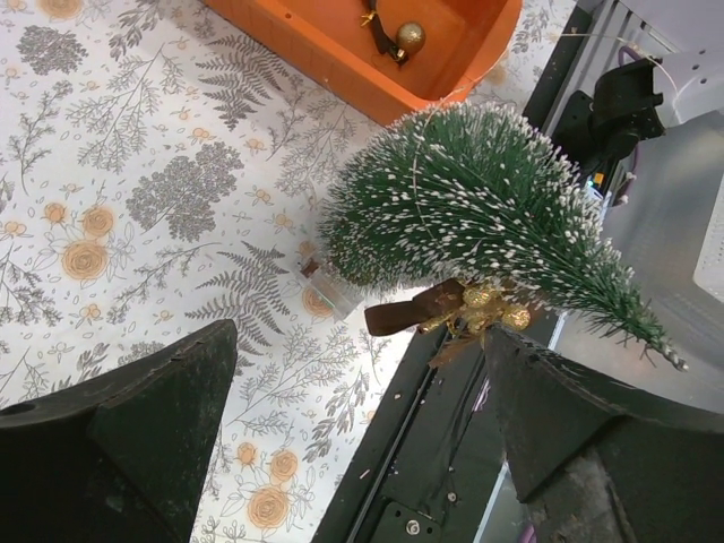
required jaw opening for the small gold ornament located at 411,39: 3.6 cm
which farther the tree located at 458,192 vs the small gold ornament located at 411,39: the small gold ornament
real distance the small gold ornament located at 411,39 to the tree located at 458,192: 46.6 cm
